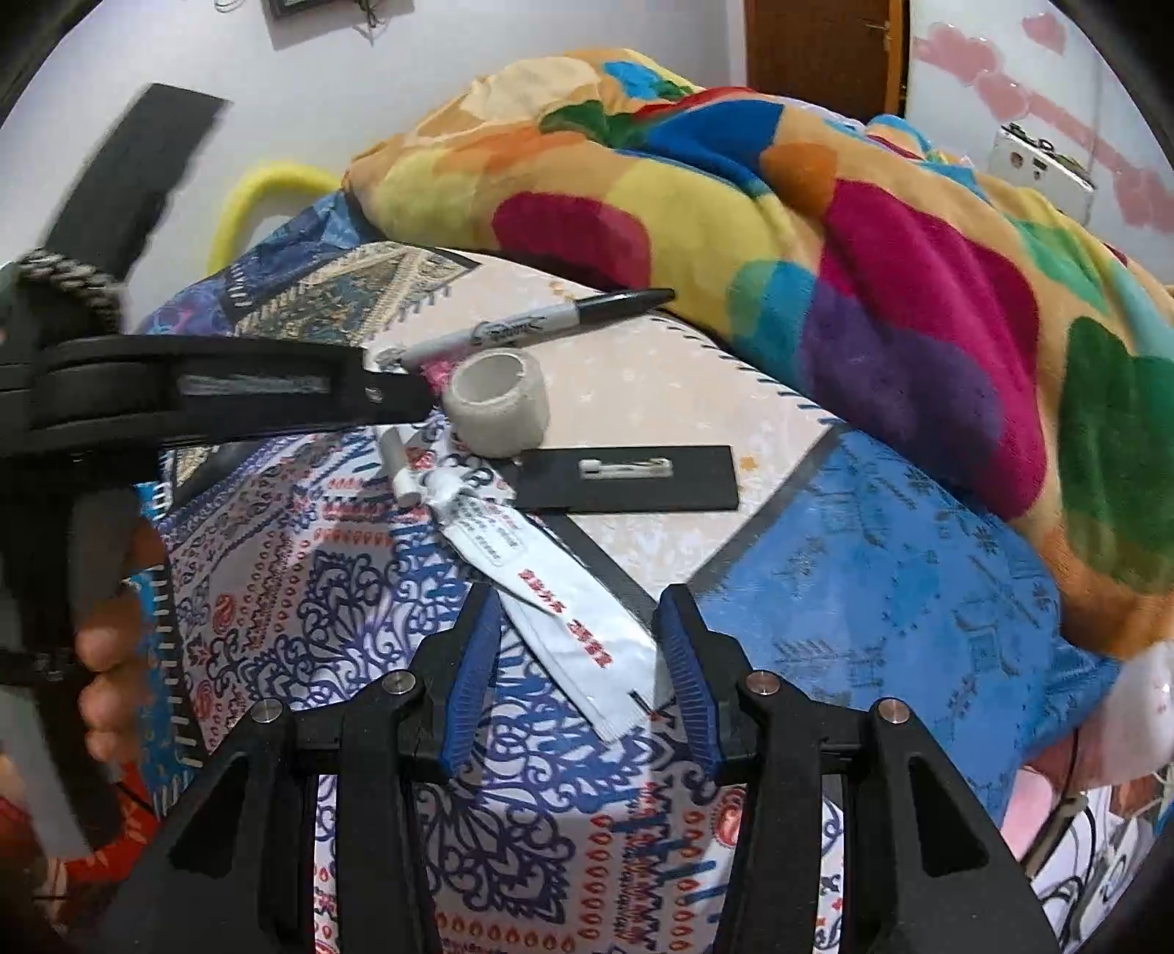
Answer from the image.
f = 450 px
Q: Looking at this photo, which side of the tape roll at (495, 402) holds the black card at (703, 481), left or right?
A: right
Q: If the gripper drifted off the tape roll and ended up over the black card at (703, 481), which way did it drift, left or right?
A: right
